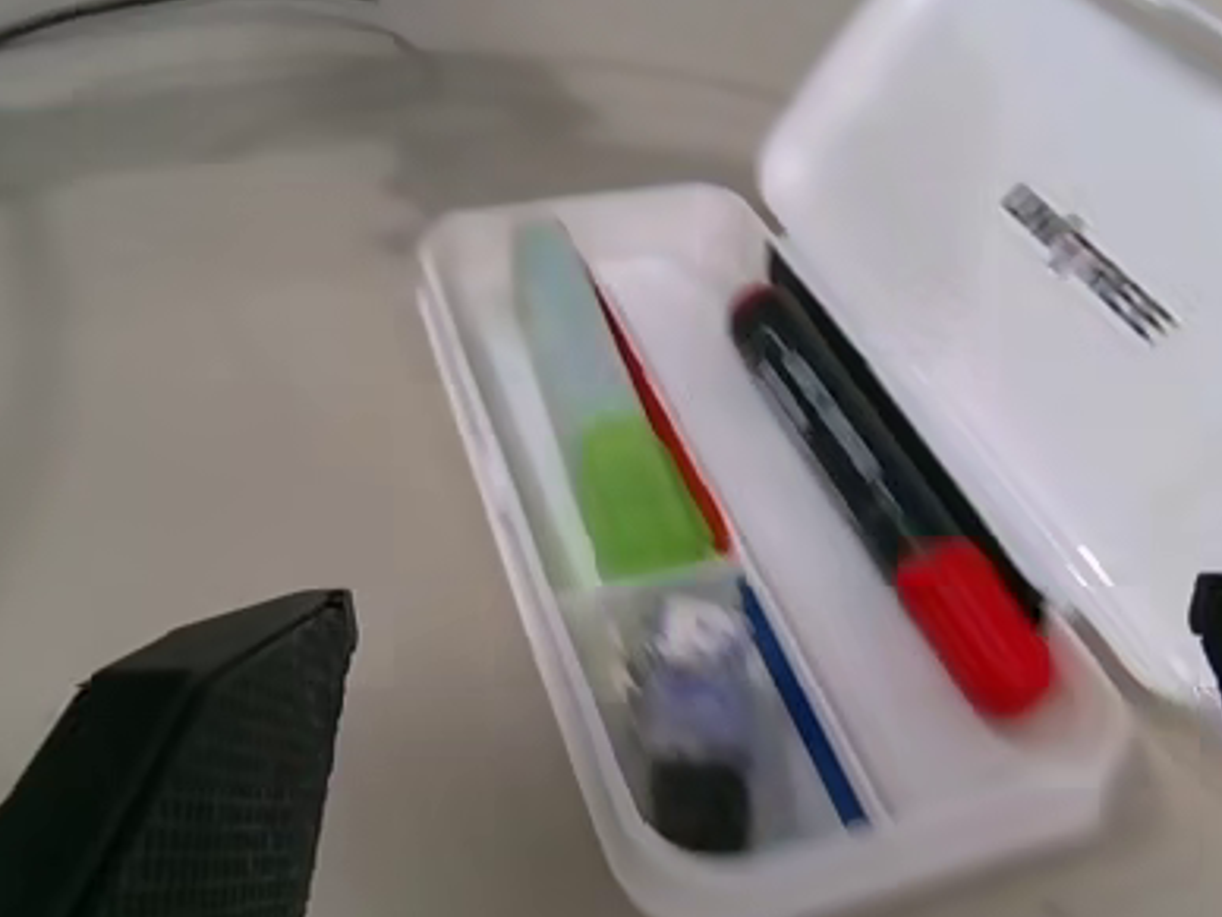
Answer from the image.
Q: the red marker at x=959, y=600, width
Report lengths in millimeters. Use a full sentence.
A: The width across the red marker at x=959, y=600 works out to 17 millimeters.
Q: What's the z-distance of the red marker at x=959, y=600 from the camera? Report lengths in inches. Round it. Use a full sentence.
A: From where the picture was taken, the red marker at x=959, y=600 is about 9 inches away.
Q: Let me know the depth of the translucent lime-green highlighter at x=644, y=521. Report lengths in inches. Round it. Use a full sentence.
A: The translucent lime-green highlighter at x=644, y=521 sits 10 inches from the camera.
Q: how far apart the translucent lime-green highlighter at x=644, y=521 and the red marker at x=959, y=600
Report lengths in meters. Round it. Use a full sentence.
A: Measured point to point, the translucent lime-green highlighter at x=644, y=521 and the red marker at x=959, y=600 are 0.06 meters apart.
